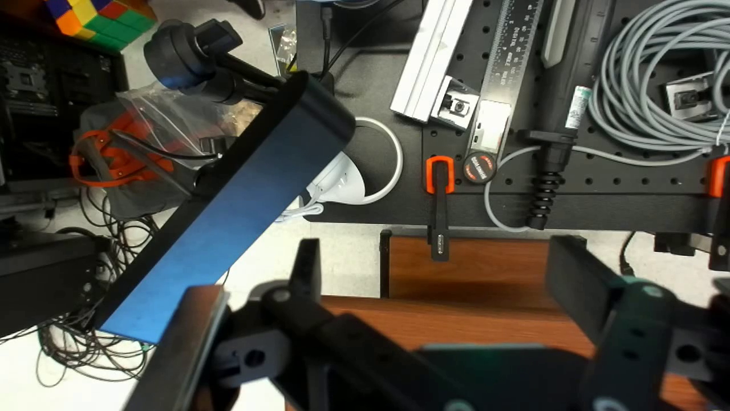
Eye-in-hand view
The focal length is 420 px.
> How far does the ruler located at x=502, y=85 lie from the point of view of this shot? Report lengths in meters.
Close to 0.419 meters.
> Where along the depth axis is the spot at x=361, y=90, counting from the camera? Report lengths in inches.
18.0 inches.
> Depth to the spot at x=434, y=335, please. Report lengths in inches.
17.7 inches from the camera.
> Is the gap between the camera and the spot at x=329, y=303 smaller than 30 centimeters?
No.
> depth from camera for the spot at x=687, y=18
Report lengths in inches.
Estimated at 15.5 inches.
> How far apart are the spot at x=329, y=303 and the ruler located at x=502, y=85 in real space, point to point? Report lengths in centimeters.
Estimated: 29.5 centimeters.
